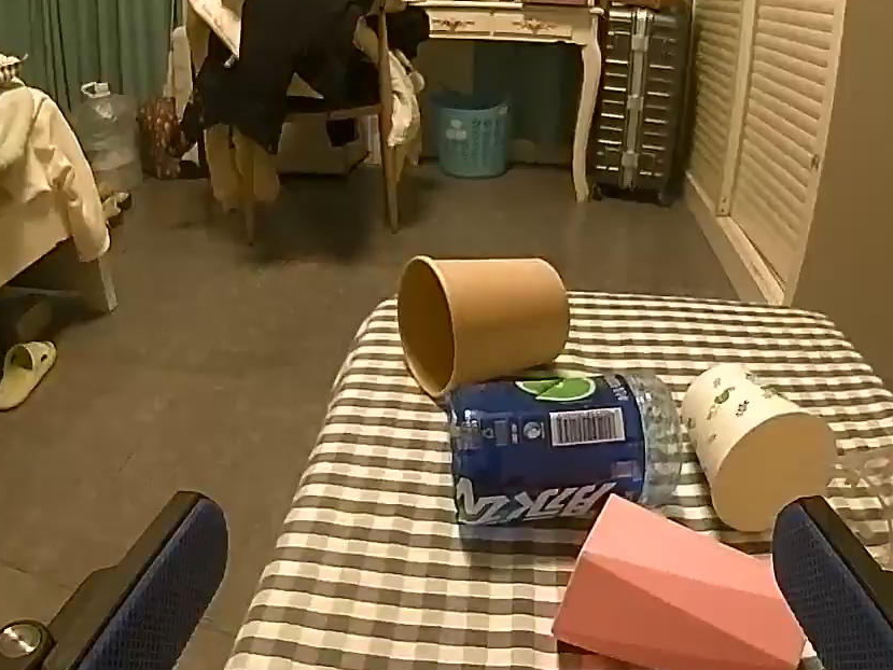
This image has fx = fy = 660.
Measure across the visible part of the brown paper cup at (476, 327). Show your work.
True span ≈ 11.5 cm
Endpoints: (399, 327), (569, 327)
Span in pixels = 569 - 399 = 170 px
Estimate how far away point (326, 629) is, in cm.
25.6
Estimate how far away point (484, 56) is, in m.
2.510
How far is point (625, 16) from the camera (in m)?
2.077
